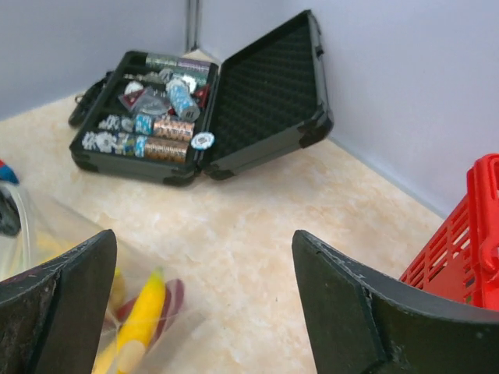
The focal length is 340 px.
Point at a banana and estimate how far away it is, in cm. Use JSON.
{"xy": [125, 351], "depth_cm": 32.6}
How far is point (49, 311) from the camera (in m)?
0.09
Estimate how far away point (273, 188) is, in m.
0.60
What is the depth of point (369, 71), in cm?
60.6
